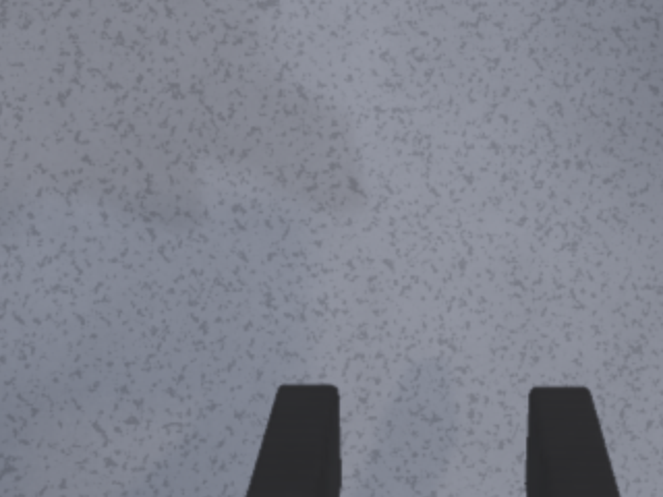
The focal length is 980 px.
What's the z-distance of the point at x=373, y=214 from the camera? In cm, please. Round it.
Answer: approximately 19 centimeters
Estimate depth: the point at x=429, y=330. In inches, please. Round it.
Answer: approximately 8 inches
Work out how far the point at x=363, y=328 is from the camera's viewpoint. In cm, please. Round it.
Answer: approximately 19 centimeters
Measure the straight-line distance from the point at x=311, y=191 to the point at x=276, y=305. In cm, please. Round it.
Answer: approximately 2 centimeters
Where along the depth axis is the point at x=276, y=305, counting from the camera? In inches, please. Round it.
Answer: approximately 7 inches
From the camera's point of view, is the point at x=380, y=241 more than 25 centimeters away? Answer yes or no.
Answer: no
